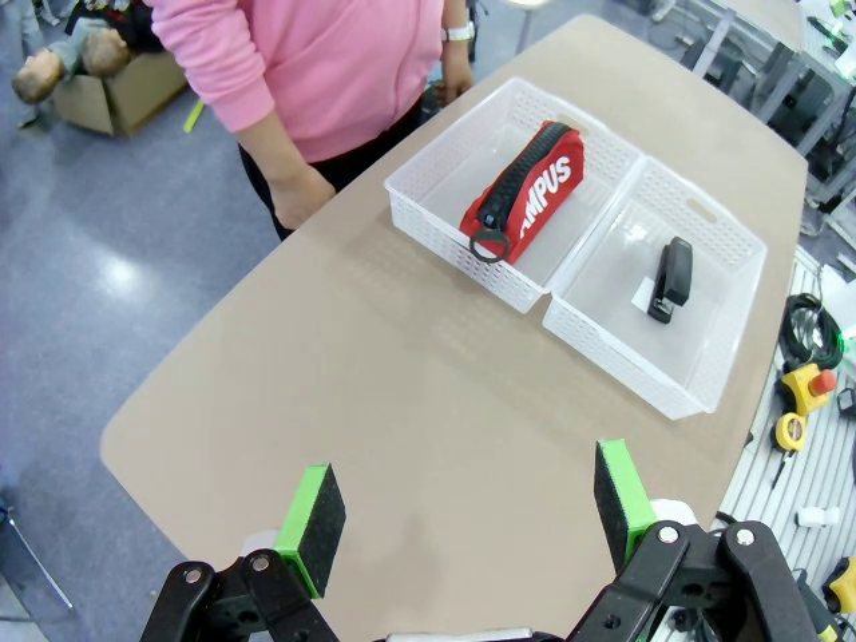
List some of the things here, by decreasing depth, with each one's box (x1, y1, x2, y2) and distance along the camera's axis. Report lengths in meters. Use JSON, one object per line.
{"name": "cardboard box", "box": [52, 52, 187, 135], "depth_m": 1.604}
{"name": "black coiled cable", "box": [780, 293, 843, 372], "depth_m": 0.729}
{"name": "white wristwatch", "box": [443, 21, 475, 43], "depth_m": 0.727}
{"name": "yellow tape measure", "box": [774, 412, 807, 452], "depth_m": 0.625}
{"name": "white plastic basket", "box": [385, 78, 642, 313], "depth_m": 0.601}
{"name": "white plastic basket", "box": [543, 158, 766, 419], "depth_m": 0.537}
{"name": "black stapler", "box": [647, 237, 693, 324], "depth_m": 0.522}
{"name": "red pencil case", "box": [460, 120, 584, 263], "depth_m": 0.494}

